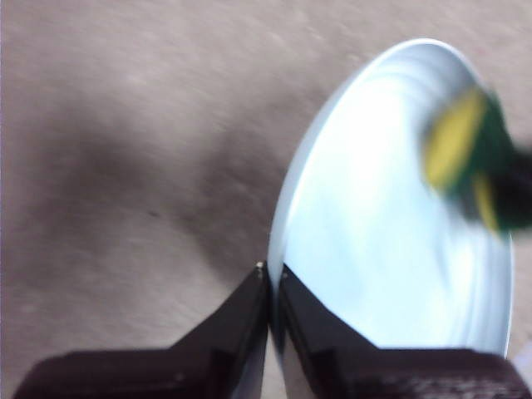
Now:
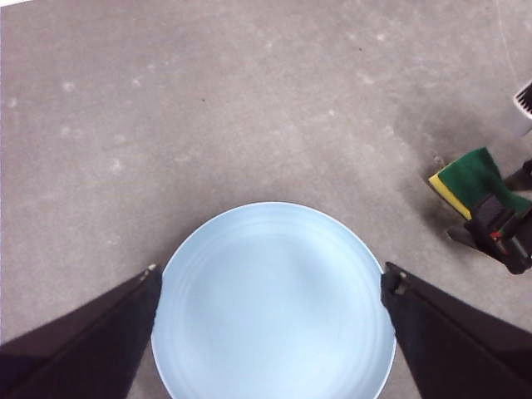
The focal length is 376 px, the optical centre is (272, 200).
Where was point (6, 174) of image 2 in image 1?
out of view
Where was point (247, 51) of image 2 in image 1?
out of view
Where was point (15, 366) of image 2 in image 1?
on the gripper
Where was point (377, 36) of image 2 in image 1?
out of view
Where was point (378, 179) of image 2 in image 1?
[283, 79]
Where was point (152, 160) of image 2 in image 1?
out of view
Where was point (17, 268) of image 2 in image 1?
out of view
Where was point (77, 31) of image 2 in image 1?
out of view
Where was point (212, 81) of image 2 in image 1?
out of view
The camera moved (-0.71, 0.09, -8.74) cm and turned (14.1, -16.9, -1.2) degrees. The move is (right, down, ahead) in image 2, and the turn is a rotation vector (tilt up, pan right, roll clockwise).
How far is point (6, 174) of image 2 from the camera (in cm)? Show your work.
Same point in image 1: out of view, so can't triangulate
Estimated depth: about 40.2 cm
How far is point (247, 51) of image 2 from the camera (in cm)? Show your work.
Same point in image 1: out of view, so can't triangulate
Estimated depth: about 51.2 cm
